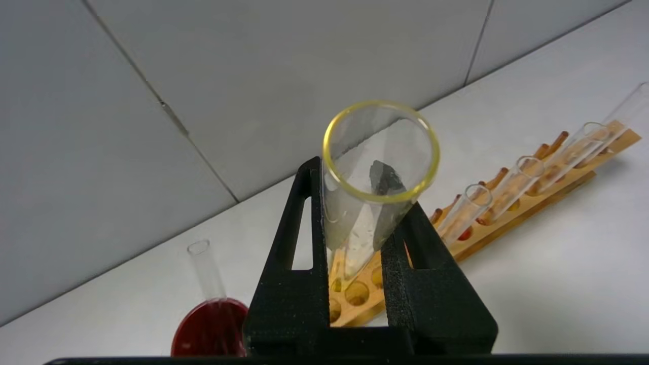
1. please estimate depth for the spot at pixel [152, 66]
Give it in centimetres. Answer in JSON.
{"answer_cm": 27.7}
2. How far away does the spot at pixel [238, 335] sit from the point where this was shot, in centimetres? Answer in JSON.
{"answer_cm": 37.0}
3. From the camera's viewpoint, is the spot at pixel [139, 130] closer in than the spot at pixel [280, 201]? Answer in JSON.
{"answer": true}
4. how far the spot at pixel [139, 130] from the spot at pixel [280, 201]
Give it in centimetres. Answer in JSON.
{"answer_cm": 20.4}
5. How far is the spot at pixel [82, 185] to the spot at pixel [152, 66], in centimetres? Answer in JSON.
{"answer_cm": 15.0}
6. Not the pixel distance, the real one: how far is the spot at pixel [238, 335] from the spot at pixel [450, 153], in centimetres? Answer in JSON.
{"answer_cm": 36.3}
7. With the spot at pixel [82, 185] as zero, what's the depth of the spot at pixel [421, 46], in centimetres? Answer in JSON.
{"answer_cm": 8.6}
